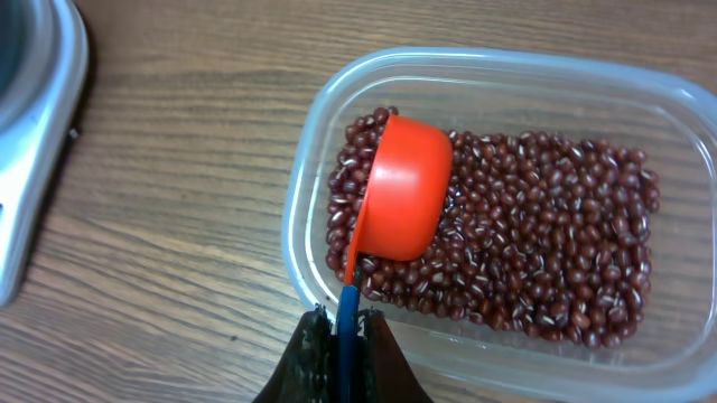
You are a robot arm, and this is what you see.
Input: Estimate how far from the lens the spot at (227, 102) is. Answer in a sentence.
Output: The spot at (227, 102) sits about 23.6 centimeters away.
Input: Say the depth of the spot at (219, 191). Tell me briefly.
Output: Somewhere near 22.3 centimeters.
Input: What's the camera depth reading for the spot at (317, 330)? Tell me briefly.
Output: 7.7 centimeters.
